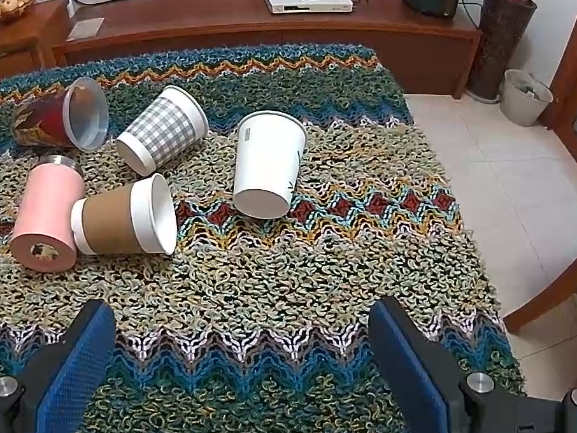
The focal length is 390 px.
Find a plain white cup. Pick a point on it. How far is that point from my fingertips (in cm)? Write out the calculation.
Where the fingertips would meet: at (246, 306), depth ≈ 12.9 cm
Plain white cup: at (268, 164), depth ≈ 34.9 cm
Ahead = object depth − fingertip depth = 34.9 − 12.9 = 22.0 cm
Right of the fingertips ≈ 2.1 cm
Down from the fingertips ≈ -6.6 cm
Straight-line distance = √(ahead² + right² + down²) = √(22.0² + 2.1² + (-6.6)²) = 23.1 cm
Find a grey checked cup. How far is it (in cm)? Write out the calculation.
Pixel: (163, 129)
Edge pixels: (142, 112), (182, 152)
Size in pixels = √((182 − 142)² + (152 − 112)²) = 57 px
Physical size ≈ 6.0 cm
Depth = focal length × physical size ÷ size in pixels = 390 × 6.0 ÷ 57 = 41.1 cm
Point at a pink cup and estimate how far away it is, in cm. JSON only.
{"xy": [48, 217], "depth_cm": 31.6}
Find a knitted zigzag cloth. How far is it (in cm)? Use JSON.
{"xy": [238, 418], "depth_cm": 26.3}
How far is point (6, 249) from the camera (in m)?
0.366
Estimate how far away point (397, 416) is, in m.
0.253
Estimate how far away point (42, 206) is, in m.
0.321
